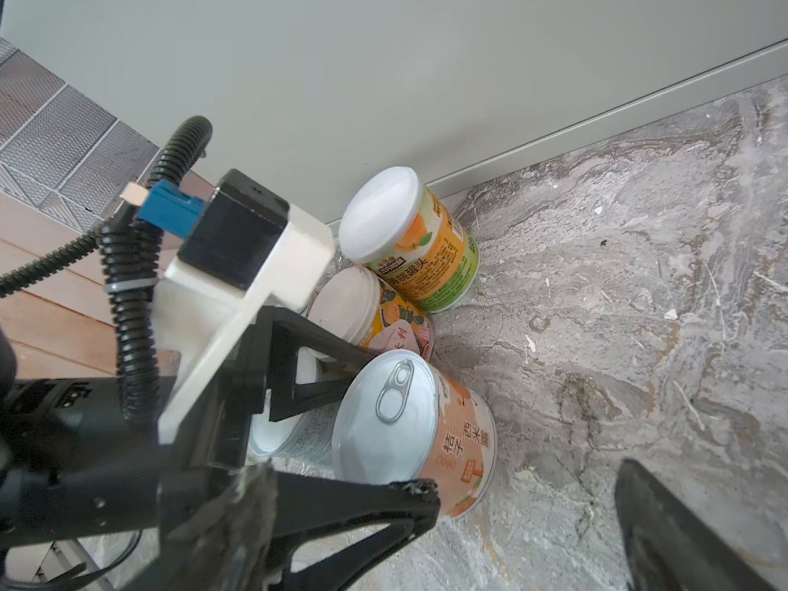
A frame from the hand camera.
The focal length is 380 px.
[request] how far left or right do the fingers have to go to be in line with the orange pull-tab can
(Unit: cm)
[reply] Left 1.2 cm.
[request] How far ahead of the fingertips is the orange pull-tab can, measured along the gripper's pointing direction?
a: 3.8 cm
b: 7.5 cm
[reply] b
